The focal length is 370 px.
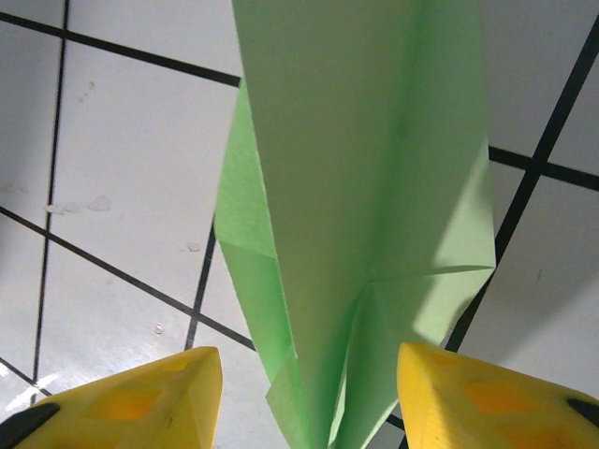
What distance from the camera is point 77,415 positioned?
6.2 centimetres

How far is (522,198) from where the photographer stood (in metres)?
0.109

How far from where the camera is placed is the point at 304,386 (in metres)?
0.110

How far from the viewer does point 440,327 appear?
0.119 metres

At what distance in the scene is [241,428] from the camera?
0.166m

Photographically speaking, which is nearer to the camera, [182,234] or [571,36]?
[571,36]

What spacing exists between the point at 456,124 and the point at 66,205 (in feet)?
0.599

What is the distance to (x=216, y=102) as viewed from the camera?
0.469 feet

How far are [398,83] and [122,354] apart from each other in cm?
18.1

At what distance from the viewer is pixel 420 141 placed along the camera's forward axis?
0.374 ft

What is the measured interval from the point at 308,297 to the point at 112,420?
0.052 m

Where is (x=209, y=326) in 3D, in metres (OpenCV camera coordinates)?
(-0.040, 0.044, 0.164)

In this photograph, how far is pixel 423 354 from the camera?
8.1cm

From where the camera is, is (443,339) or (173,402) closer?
(173,402)

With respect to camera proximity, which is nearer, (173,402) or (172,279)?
(173,402)

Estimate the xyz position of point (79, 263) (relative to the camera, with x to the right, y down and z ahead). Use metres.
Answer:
(-0.114, 0.018, 0.190)

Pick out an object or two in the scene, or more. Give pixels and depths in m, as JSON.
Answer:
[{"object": "plane", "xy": [365, 187], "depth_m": 0.105}]

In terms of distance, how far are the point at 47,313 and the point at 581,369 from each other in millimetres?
248
